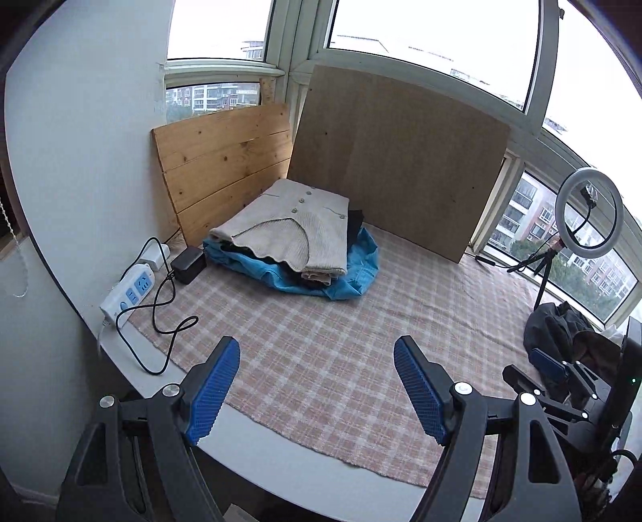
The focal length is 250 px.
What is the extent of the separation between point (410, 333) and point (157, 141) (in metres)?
0.587

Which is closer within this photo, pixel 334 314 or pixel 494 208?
pixel 334 314

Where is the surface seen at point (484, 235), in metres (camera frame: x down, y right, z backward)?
(-0.106, 0.517, -0.638)

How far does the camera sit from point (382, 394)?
0.330m

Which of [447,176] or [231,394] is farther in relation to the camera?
[447,176]

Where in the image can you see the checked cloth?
(321, 353)

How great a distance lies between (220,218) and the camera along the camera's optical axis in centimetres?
55.0

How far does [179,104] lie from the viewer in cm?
37.9

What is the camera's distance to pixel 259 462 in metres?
0.238

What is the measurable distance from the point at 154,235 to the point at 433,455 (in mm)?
644

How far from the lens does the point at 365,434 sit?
28.3 cm

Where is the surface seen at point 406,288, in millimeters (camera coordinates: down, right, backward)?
(39, 190, -510)

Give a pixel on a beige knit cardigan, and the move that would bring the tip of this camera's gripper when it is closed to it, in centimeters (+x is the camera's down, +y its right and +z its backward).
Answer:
(297, 229), offset (-11.7, -4.1, -36.5)

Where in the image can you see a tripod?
[588, 213]

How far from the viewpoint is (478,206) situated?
0.526 m

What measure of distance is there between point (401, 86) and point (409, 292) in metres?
0.509

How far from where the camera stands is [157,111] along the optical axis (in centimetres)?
31.6

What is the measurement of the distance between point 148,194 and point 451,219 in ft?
2.323

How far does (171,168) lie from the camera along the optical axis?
0.387 meters

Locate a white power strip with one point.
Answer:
[129, 293]

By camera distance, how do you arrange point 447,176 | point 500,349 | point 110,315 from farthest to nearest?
1. point 447,176
2. point 500,349
3. point 110,315

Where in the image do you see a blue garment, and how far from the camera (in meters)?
[357, 273], 0.488 meters
